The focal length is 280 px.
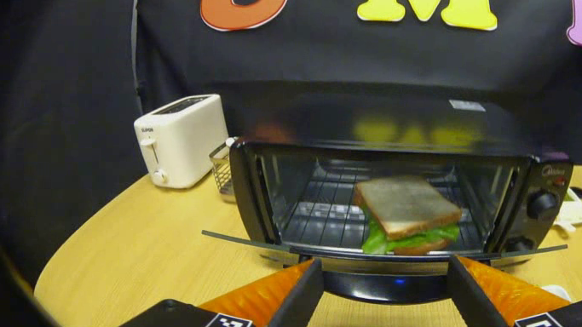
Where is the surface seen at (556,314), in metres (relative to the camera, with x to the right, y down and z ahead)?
(0.078, 0.063, 0.043)

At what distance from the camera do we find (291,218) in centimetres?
34.6

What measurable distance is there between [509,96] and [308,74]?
1.583 feet

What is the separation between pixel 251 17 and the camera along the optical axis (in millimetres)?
588

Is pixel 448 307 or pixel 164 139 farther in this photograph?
pixel 164 139

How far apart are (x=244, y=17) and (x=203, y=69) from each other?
0.194 m

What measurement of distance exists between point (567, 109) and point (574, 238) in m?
0.443

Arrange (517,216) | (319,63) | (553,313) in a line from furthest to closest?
(319,63), (517,216), (553,313)

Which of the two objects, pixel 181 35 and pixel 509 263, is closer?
pixel 509 263

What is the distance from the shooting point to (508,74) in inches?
17.21

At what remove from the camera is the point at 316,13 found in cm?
53.7

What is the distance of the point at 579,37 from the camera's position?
29.7 cm

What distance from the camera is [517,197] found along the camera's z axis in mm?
172

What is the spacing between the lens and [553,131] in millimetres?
443

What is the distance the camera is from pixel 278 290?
11.6cm

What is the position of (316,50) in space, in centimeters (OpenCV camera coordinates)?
(4.3, -28.9, 57.3)

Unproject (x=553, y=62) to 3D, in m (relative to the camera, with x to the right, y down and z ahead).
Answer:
(0.592, -0.278, 0.370)

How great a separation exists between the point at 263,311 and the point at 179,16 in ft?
2.720

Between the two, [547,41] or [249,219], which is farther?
[547,41]

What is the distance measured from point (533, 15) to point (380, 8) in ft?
1.246

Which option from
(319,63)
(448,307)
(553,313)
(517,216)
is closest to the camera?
(553,313)

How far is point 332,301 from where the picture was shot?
0.877 feet

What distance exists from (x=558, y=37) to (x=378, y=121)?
0.597 meters
